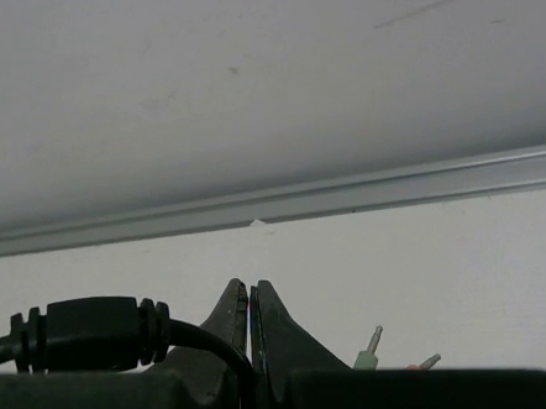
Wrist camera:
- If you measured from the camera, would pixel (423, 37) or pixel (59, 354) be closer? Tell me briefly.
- Looks like pixel (59, 354).
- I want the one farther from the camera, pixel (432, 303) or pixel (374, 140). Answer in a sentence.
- Pixel (374, 140) is farther.
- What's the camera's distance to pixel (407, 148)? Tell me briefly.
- 48.7 centimetres, roughly.
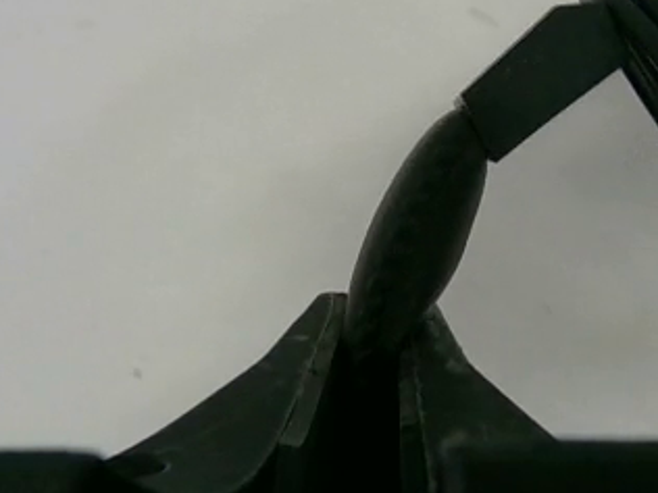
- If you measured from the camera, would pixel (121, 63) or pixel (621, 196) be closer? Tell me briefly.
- Looks like pixel (621, 196).
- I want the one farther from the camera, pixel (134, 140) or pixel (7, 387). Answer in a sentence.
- Pixel (7, 387) is farther.
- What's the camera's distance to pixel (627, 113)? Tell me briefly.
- 23.3 centimetres, roughly.
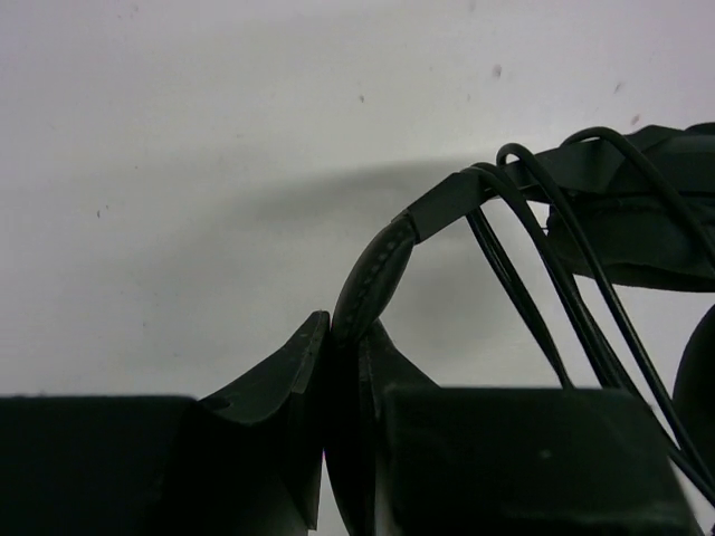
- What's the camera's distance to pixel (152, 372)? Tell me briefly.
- 34.1 centimetres, roughly.
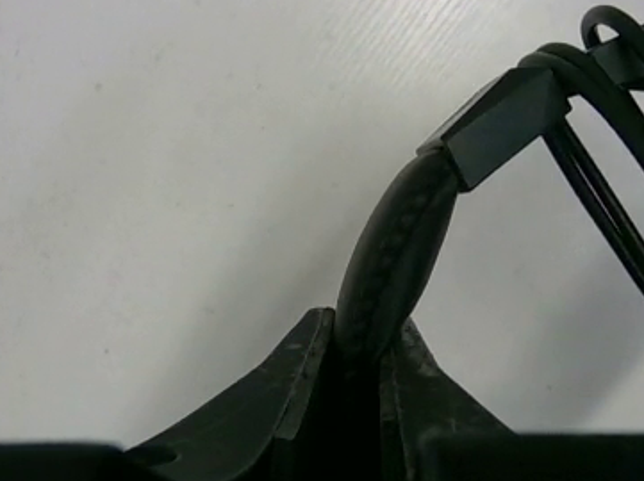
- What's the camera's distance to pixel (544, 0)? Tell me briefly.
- 33.9 centimetres, roughly.
